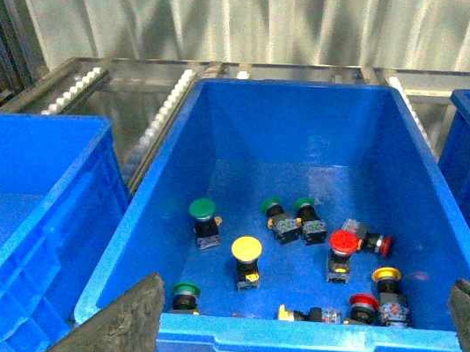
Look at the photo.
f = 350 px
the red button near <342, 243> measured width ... 4.0cm
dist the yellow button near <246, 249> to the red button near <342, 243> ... 12.9cm
